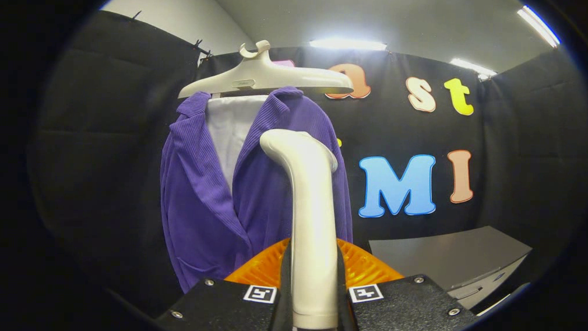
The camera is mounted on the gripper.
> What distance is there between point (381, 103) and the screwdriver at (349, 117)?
I can't spot any screwdriver.
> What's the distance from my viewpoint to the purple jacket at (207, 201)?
Approx. 0.274 meters
